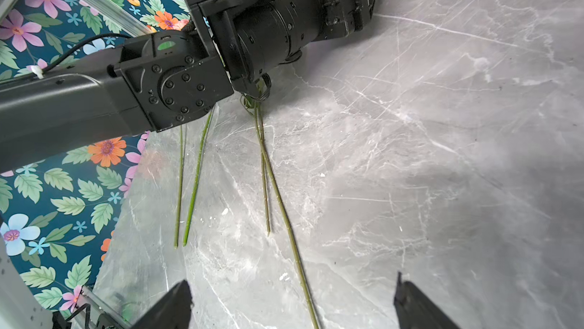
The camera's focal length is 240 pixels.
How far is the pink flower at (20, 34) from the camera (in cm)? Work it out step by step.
Actual size ≈ 7.3 cm
Opposite edges: (13, 46), (29, 22)
Size in the image = √((29 − 13)² + (46 − 22)²) = 29 px
Depth = focal length × actual size ÷ size in the image = 240 × 7.3 ÷ 29 = 60.4 cm
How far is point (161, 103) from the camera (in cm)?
20.0
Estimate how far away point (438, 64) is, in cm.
24.0
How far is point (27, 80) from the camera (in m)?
0.177
